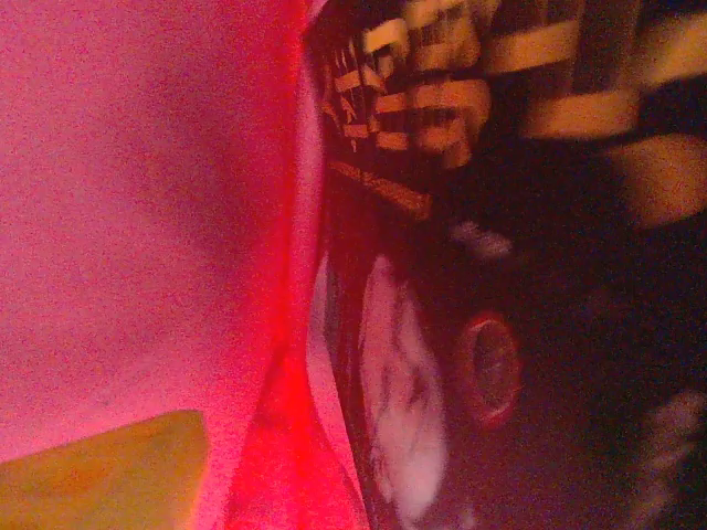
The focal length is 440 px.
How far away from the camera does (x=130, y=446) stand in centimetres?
7.3

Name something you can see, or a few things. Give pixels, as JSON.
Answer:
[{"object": "book", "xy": [497, 277]}]

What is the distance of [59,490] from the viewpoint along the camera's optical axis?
0.207 feet

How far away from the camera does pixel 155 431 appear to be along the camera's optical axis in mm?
79

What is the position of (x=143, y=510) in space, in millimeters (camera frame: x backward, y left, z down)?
(-63, 30, 35)

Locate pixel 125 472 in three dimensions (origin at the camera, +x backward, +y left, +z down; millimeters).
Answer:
(-67, 35, 31)

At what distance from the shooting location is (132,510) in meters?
0.060

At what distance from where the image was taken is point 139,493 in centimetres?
6.2

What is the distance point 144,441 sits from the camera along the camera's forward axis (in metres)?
0.075

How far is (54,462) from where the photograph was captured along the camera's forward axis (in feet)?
0.227

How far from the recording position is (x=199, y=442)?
8.4 centimetres
